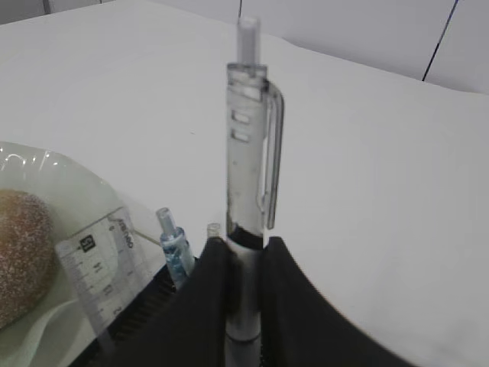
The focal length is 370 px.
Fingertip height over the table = 15.1 centimetres
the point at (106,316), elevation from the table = 11.3 centimetres
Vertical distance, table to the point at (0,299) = 4.3 centimetres
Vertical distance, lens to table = 24.3 centimetres
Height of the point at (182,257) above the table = 11.7 centimetres
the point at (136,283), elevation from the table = 11.3 centimetres
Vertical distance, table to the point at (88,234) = 13.9 centimetres
